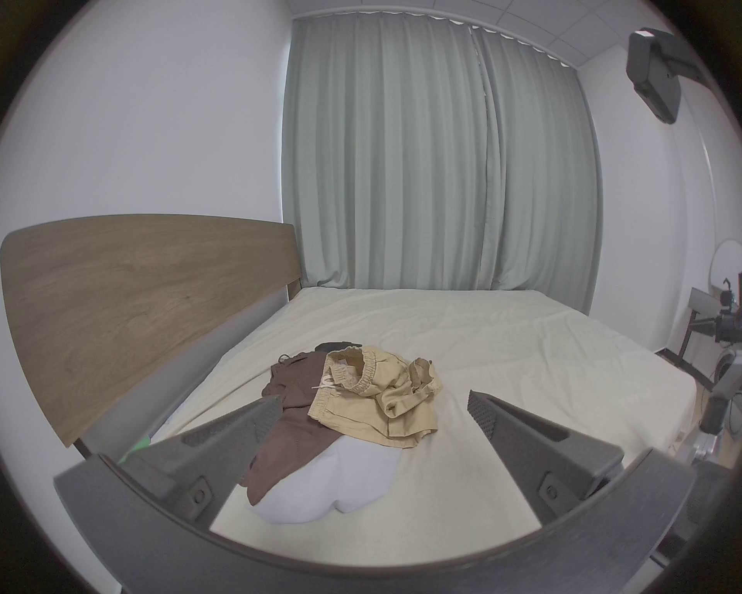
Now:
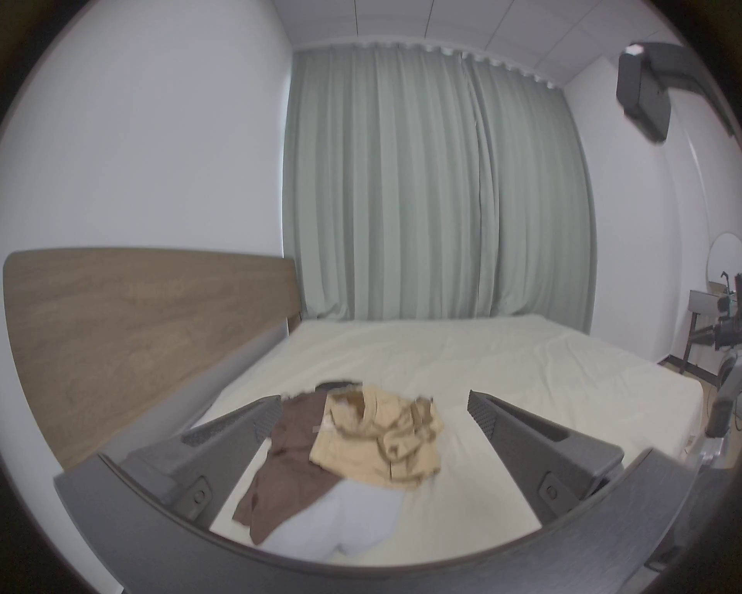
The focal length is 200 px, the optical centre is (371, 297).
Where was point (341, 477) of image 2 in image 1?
[339, 434]
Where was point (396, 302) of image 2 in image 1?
[397, 272]
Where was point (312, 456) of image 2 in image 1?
[311, 413]
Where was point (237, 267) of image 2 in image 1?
[237, 231]
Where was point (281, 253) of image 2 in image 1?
[280, 219]
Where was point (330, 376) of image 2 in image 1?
[330, 338]
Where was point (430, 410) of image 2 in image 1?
[429, 371]
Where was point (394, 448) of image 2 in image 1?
[392, 407]
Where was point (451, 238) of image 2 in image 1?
[454, 208]
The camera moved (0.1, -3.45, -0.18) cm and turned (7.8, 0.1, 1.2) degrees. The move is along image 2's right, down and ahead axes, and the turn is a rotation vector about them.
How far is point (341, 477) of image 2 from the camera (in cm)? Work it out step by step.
In image 1: (339, 434)
Lens distortion: too large to triangulate
Depth by eye ≈ 29.2 cm
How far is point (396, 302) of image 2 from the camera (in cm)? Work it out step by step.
In image 1: (397, 272)
Lens distortion: small
Corrected for the turn = (397, 272) rotated by (-7.8, -0.1, -1.2) degrees = (396, 299)
Parallax in y = 299 − 302 = -3 px, too small to triangulate
Depth by eye ≈ 149.9 cm
